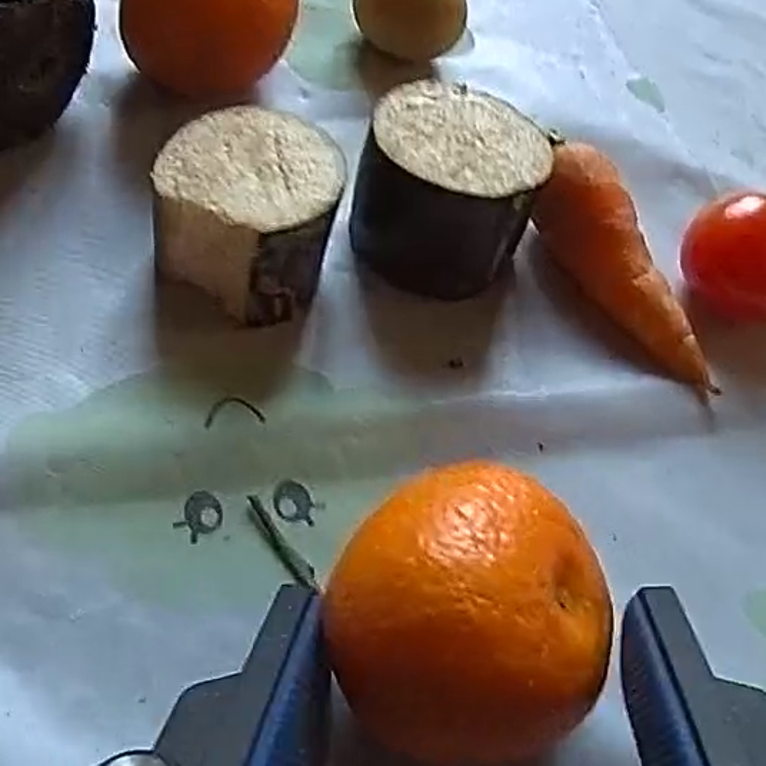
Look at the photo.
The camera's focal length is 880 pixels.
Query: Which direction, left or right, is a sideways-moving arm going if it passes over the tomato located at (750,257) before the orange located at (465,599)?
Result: left
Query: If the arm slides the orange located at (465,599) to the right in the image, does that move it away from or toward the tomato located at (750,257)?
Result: toward
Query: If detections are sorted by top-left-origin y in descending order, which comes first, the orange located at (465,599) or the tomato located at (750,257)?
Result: the orange
